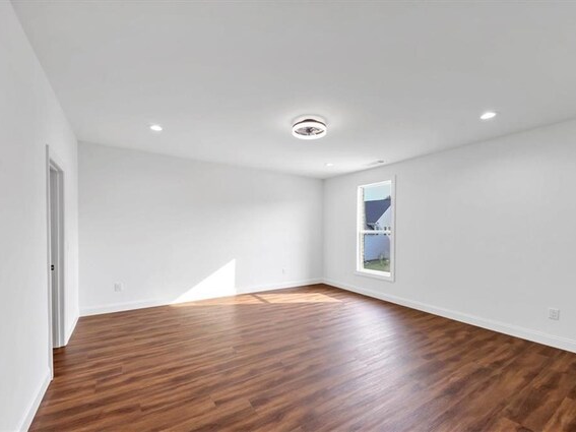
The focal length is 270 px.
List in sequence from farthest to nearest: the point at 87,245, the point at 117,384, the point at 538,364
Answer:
1. the point at 87,245
2. the point at 538,364
3. the point at 117,384

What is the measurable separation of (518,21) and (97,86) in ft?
9.83

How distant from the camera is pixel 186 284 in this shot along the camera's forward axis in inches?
180

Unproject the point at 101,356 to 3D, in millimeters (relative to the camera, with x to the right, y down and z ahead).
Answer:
(-1842, 1377, 2650)

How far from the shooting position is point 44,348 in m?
2.09

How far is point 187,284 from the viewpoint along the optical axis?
459 cm

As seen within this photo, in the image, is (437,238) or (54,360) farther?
(437,238)

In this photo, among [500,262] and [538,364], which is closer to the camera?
[538,364]

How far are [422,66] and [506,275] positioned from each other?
288cm

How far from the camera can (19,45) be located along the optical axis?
158cm

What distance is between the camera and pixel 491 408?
1.99 metres

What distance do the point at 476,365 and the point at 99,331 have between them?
408cm

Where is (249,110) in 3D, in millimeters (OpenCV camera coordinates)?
(-385, -1044, 2691)

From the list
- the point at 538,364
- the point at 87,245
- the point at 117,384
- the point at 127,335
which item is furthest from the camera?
the point at 87,245

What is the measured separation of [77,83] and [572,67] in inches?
149

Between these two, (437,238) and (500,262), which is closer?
(500,262)

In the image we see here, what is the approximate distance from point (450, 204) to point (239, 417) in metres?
3.77

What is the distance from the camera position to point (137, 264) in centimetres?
416

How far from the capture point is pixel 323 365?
256 cm

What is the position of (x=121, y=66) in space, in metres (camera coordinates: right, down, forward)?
(-1.22, -1.09, 1.97)

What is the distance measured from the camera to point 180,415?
1846 mm

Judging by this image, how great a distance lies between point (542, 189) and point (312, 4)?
3370 mm

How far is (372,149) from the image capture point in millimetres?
4055
